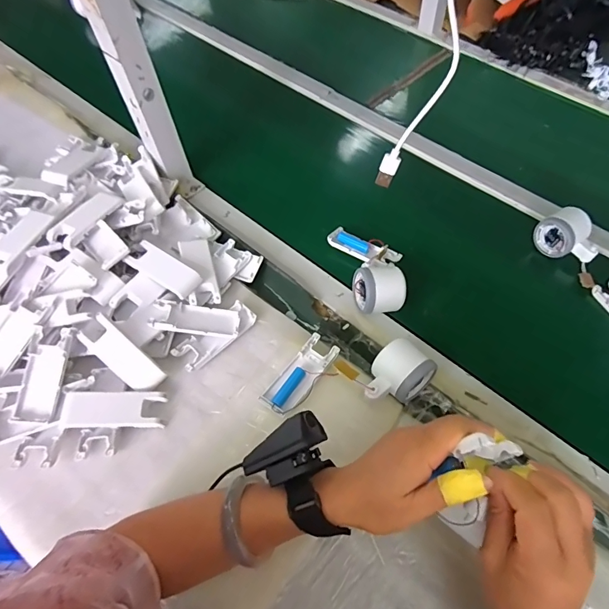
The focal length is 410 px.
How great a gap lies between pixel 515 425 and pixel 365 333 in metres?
0.207

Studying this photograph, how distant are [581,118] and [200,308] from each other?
74.1cm

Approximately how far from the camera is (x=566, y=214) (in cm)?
55.7

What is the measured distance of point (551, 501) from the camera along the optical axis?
0.798 ft

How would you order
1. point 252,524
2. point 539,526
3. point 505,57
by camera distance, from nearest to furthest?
point 539,526
point 252,524
point 505,57

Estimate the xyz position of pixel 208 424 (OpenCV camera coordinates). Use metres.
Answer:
(-0.107, 0.136, 0.460)

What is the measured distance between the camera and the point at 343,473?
0.318m

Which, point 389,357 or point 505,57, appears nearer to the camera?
point 389,357

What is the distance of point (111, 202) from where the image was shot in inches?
22.97

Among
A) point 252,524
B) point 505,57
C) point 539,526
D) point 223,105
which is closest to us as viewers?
point 539,526

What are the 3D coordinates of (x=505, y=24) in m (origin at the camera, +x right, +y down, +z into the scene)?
(0.445, -0.612, 0.908)

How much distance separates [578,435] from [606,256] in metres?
0.298

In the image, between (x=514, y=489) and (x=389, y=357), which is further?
(x=389, y=357)

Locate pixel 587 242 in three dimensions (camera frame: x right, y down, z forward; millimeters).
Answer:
(396, -86, 544)

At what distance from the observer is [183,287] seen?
0.522 m

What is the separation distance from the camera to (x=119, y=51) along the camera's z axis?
52.6 centimetres

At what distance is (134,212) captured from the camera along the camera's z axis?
0.575m

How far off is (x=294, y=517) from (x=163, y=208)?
18.26 inches

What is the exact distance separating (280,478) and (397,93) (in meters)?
0.805

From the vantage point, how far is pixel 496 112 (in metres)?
0.776

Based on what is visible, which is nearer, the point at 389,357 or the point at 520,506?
the point at 520,506

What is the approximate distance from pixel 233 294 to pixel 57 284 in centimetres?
20.1

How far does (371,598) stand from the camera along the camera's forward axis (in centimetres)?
35.8
